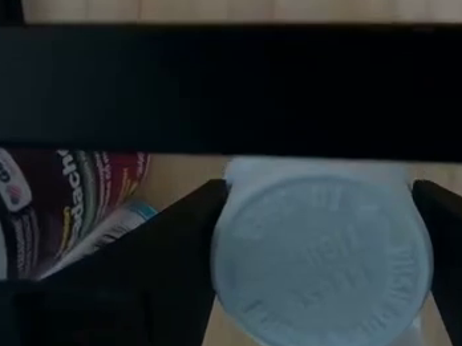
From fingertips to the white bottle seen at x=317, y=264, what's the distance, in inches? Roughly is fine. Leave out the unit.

1

